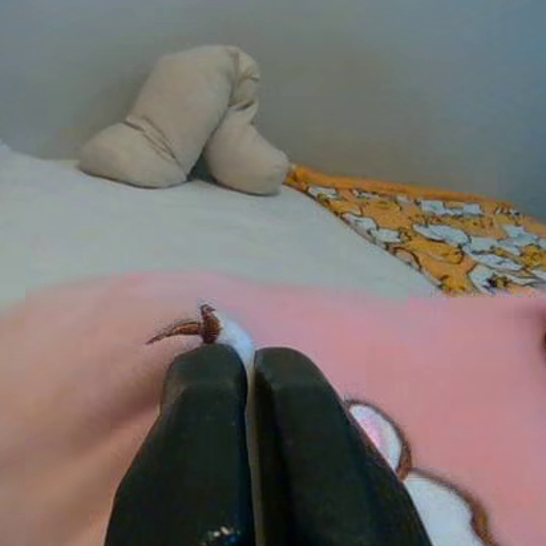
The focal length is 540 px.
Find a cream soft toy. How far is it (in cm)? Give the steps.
Location: (193, 109)
Endpoints: (183, 182), (192, 50)
Size in pixels = √((192 - 183)² + (182 - 50)²) = 132 px
Real size ≈ 27.8 cm
Distance = focal length · real size / size in pixels = 540 · 27.8 / 132 = 113.7 cm
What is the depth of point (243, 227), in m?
1.017
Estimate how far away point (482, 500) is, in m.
0.107
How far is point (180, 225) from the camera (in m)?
0.960
